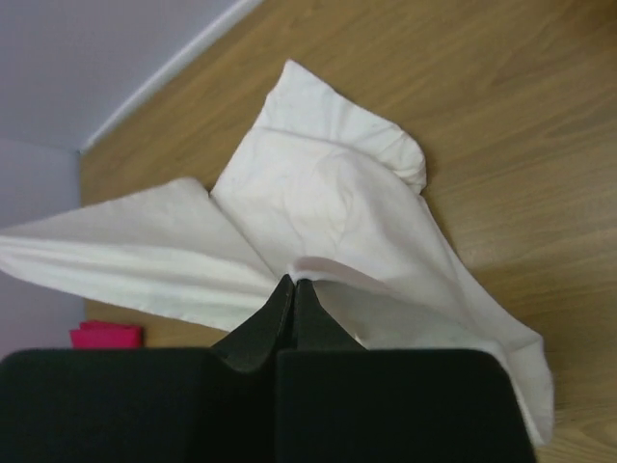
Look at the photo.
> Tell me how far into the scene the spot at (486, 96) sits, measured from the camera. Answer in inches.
12.2 inches.
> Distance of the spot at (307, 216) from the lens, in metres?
0.398 metres.
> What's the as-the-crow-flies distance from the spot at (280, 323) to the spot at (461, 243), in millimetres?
258 millimetres.
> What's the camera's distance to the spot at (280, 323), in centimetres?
9.5 centimetres.
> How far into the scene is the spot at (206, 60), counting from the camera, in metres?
0.552 metres.
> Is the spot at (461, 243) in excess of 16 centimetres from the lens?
Yes.
